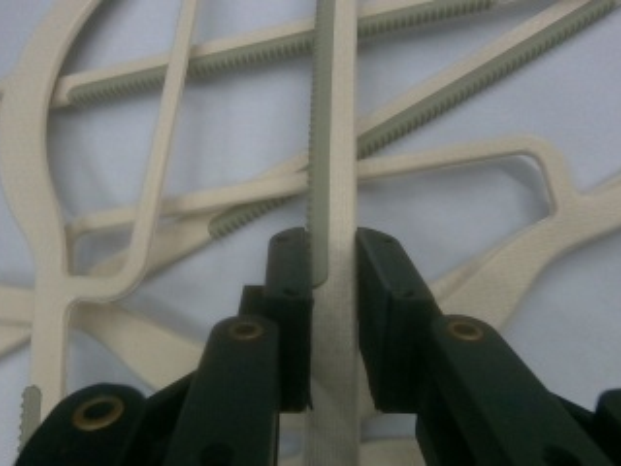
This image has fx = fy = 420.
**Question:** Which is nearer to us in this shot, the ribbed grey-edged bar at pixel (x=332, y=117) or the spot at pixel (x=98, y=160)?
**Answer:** the ribbed grey-edged bar at pixel (x=332, y=117)

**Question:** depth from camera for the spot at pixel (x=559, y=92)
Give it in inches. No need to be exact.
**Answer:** around 5 inches

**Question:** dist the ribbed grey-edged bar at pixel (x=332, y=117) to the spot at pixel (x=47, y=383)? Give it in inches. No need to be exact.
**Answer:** around 4 inches

